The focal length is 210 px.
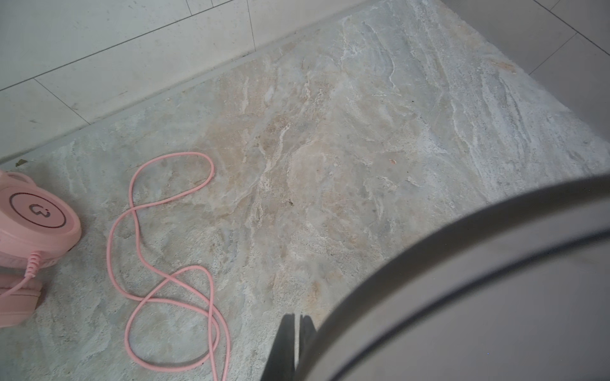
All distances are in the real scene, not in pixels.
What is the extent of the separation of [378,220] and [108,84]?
18.78 inches

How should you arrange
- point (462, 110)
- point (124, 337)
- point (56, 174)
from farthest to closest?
1. point (462, 110)
2. point (56, 174)
3. point (124, 337)

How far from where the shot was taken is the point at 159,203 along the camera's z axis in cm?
31.3

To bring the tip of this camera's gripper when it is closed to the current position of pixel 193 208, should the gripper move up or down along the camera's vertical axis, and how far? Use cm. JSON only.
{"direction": "up", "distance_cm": 4.2}

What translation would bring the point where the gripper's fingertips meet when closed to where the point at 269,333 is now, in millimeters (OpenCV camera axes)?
(-31, 101, 171)

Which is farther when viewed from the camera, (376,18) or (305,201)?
(376,18)

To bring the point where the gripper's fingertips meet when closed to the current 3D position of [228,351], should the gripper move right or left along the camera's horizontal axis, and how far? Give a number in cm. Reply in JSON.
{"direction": "left", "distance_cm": 7.8}

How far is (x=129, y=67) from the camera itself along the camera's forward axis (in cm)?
34.8

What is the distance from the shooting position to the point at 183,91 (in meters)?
0.382

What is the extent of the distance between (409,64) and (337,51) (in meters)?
0.140

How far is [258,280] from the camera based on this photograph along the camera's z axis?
0.932 feet

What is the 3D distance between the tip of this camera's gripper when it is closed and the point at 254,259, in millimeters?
207

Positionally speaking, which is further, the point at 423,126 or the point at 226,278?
the point at 423,126

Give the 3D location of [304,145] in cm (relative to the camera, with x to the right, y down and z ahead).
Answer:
(1.6, -8.6, 34.9)

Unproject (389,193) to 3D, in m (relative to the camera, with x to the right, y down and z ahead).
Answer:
(0.144, -0.012, 0.326)

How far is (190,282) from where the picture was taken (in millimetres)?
282

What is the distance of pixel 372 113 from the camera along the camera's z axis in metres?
0.372

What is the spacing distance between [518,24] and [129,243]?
805 mm

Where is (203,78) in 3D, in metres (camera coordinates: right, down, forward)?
(-0.169, -0.213, 0.393)

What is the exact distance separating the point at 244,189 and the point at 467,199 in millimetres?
341

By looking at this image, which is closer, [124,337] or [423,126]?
[124,337]

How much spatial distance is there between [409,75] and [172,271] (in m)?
0.504

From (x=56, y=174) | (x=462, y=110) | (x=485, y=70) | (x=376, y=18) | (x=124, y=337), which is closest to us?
(x=124, y=337)

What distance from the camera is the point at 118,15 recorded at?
0.297 metres

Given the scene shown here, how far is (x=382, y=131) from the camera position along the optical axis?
1.184ft

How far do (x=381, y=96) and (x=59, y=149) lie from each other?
0.544 meters

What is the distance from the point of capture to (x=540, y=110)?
380 millimetres
